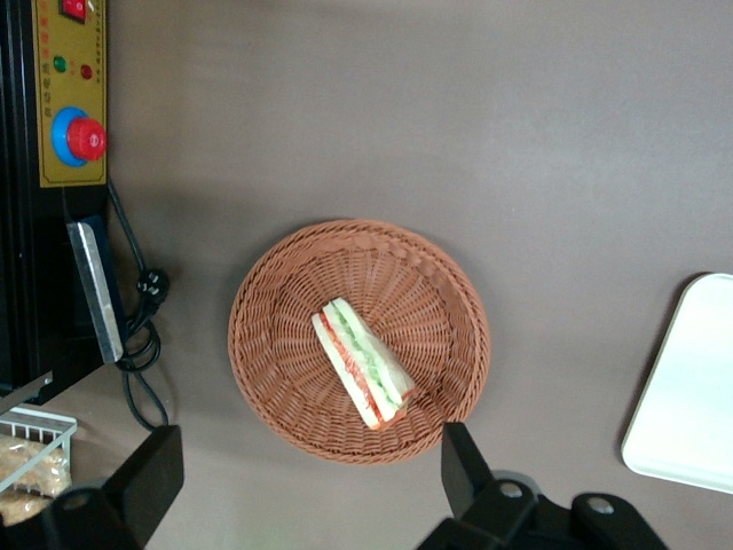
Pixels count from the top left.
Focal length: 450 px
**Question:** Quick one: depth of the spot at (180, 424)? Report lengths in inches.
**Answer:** Its depth is about 23.7 inches.

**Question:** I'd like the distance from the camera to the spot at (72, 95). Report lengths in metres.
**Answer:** That's 0.438 metres.

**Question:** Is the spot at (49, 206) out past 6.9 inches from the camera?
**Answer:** Yes

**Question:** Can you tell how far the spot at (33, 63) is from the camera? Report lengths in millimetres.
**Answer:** Somewhere near 388 millimetres.

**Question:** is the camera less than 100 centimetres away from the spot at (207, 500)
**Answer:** Yes

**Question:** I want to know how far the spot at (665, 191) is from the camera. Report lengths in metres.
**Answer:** Its depth is about 0.481 metres.

